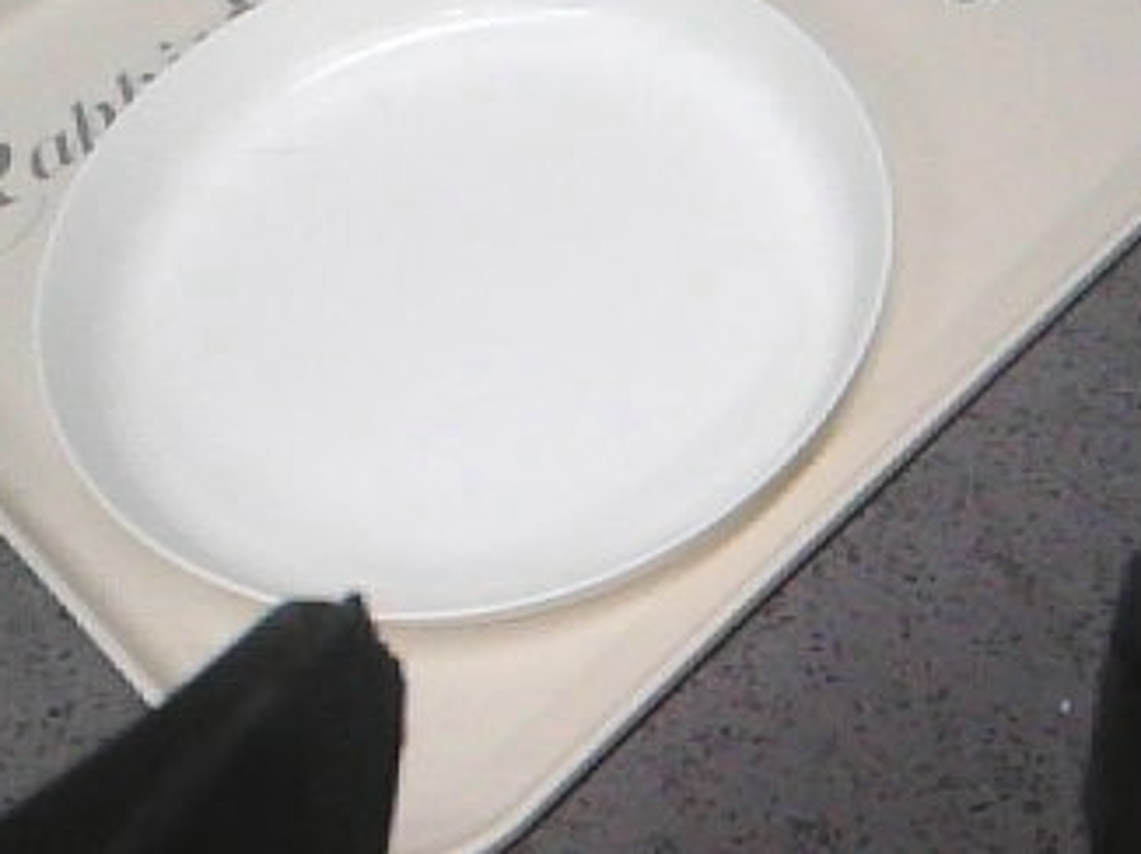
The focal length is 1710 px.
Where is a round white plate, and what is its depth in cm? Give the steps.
Pixel: (474, 271)
Edges: (43, 385), (882, 176)
Span in the image = √((882 - 43)² + (385 - 176)²) = 865 px
Physical span ≈ 18.2 cm
Depth = focal length · physical span / span in the image = 1710 · 18.2 / 865 = 36.0 cm
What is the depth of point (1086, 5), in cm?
42.3
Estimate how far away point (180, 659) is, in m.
0.33
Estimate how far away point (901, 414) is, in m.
0.36
